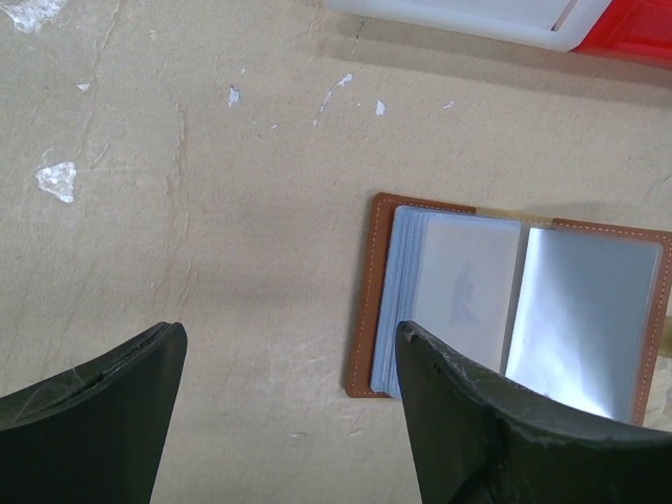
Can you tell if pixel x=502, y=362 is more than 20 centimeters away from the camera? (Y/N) Y.
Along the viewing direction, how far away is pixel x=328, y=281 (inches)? It's roughly 8.9 inches from the lens.
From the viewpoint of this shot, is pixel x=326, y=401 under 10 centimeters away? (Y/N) N.
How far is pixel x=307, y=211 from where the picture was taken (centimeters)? I'd say 21.9 centimeters.
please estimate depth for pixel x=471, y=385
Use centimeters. Approximately 9.2 centimeters.
